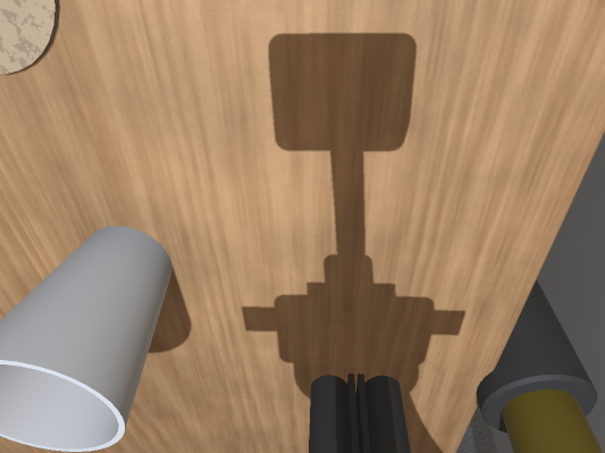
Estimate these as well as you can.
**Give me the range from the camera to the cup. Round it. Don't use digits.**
Eighteen centimetres.

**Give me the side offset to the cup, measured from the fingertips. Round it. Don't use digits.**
Twelve centimetres left.

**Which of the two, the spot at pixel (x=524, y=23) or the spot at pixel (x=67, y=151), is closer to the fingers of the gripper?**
The spot at pixel (x=524, y=23).

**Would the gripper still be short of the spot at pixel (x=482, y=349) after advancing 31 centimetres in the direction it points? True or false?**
False.

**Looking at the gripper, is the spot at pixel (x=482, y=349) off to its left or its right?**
Right.

